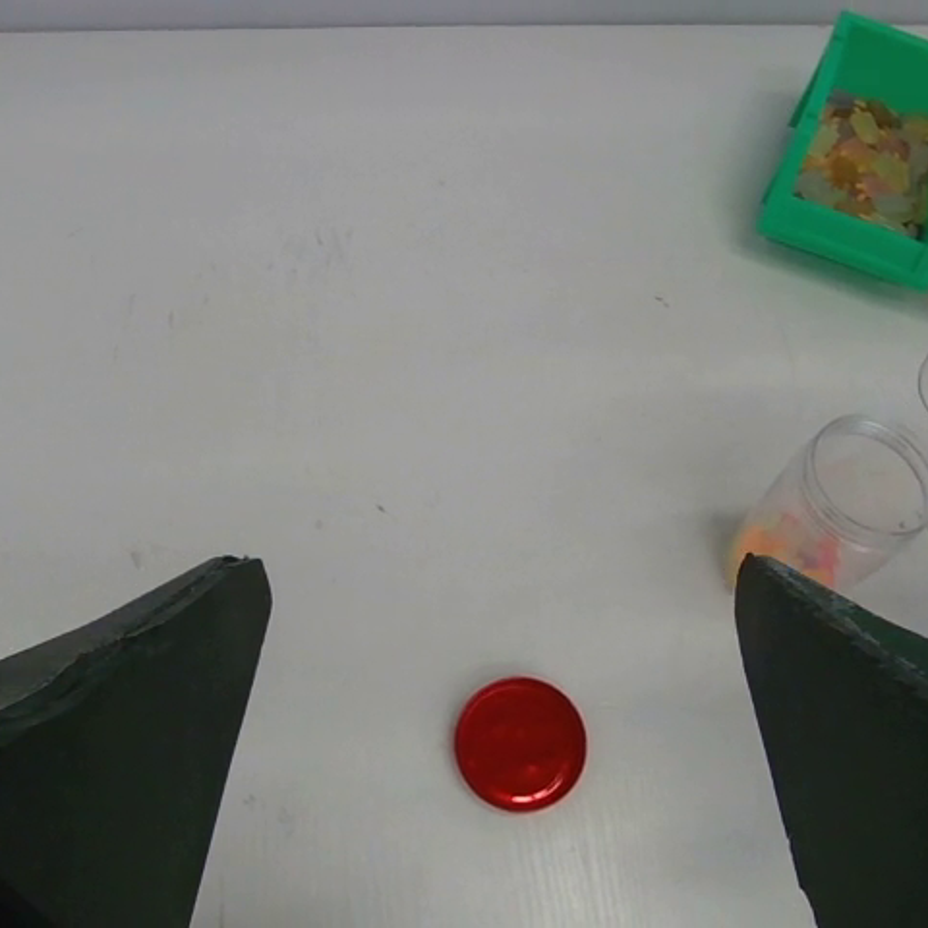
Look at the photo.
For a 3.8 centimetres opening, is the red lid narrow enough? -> no
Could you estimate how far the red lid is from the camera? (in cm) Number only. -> 41.3
